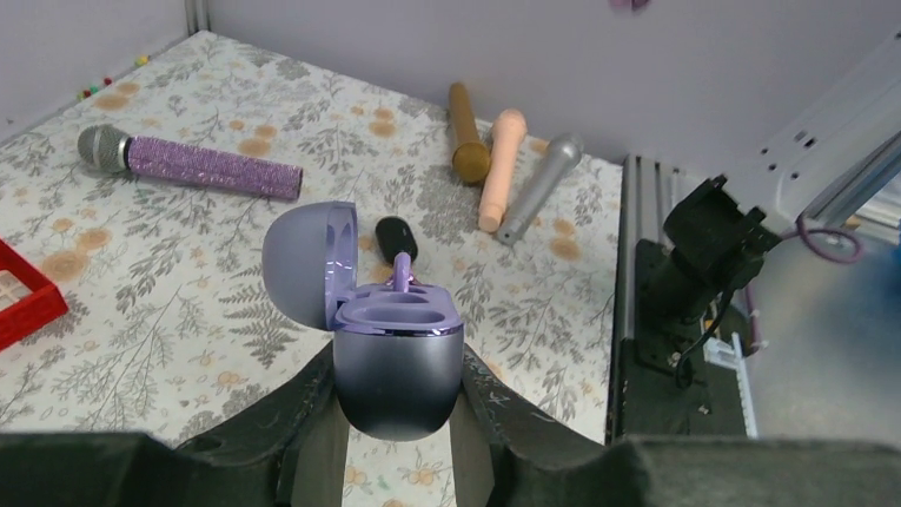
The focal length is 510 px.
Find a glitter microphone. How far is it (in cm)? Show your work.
Pixel: (114, 152)
Endpoints: (77, 141), (299, 191)
Apparent size = sqrt((299 - 77)^2 + (191 - 141)^2) = 228 px
True size ≈ 23.7 cm
Distance from the camera = focal length * true size / apparent size = 510 * 23.7 / 228 = 53.0 cm
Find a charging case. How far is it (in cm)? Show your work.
Pixel: (395, 327)
Endpoints: (302, 206), (442, 425)
Apparent size = sqrt((442 - 302)^2 + (425 - 206)^2) = 260 px
True size ≈ 5.2 cm
Distance from the camera = focal length * true size / apparent size = 510 * 5.2 / 260 = 10.2 cm
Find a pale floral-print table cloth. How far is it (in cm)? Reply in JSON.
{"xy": [173, 344], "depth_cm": 43.6}
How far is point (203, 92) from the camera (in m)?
0.70
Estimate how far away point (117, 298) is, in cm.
45.8
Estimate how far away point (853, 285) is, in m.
0.65
